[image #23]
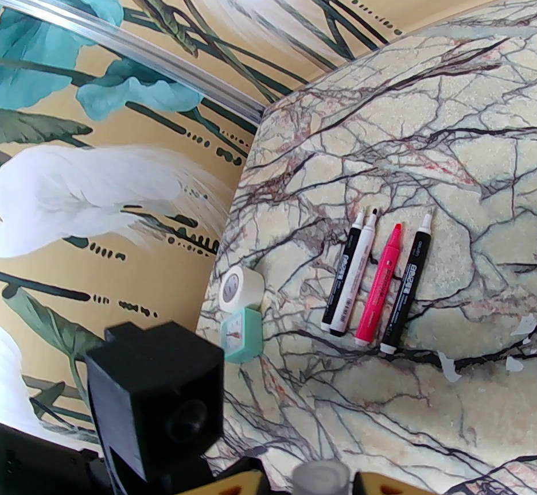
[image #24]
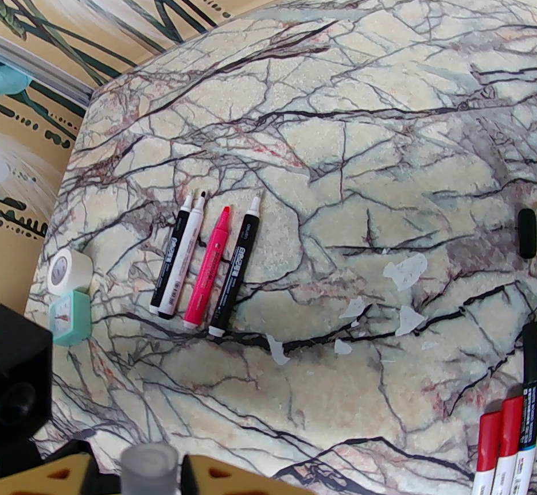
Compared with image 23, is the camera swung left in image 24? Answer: no
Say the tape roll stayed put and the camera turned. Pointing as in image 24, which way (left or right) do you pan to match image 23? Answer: left
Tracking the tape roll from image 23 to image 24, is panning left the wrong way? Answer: no
